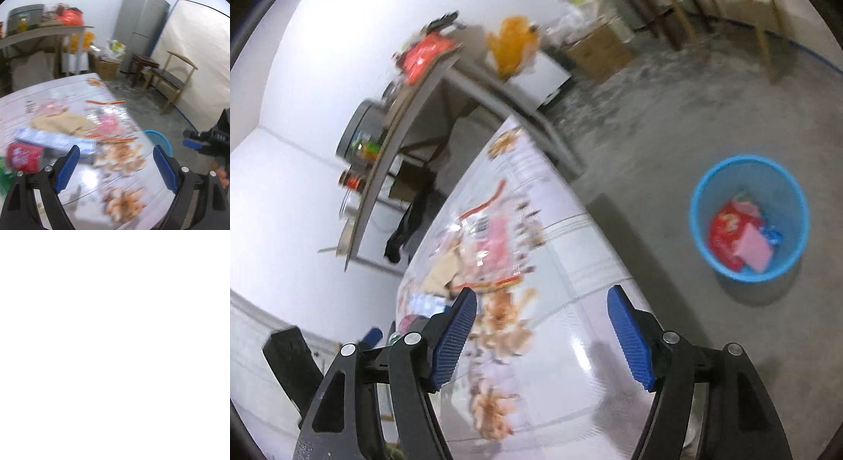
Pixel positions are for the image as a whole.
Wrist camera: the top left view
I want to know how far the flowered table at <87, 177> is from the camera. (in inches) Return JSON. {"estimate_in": 7.9}
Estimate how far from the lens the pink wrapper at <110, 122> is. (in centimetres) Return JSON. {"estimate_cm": 32.2}
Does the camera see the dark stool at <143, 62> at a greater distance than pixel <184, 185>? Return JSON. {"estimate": true}
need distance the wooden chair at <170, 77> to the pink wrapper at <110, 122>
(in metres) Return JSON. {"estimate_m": 1.063}
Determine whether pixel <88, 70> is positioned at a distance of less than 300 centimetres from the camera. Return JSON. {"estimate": true}
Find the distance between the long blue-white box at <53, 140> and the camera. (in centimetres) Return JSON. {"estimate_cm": 19.5}
